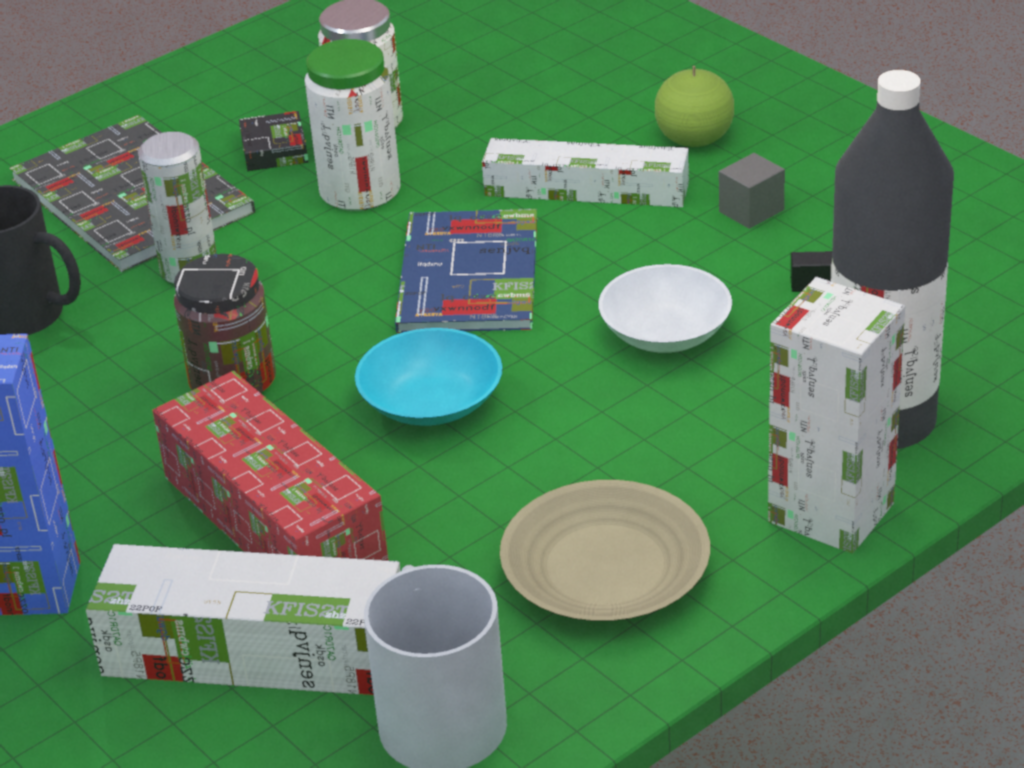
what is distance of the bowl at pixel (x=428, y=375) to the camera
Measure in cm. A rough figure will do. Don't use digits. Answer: One hundred ninety-two centimetres.
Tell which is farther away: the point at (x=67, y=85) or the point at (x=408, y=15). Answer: The point at (x=67, y=85).
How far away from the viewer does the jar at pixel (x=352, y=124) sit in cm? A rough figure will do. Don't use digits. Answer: Two hundred seven centimetres.
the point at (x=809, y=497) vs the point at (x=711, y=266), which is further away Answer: The point at (x=711, y=266).
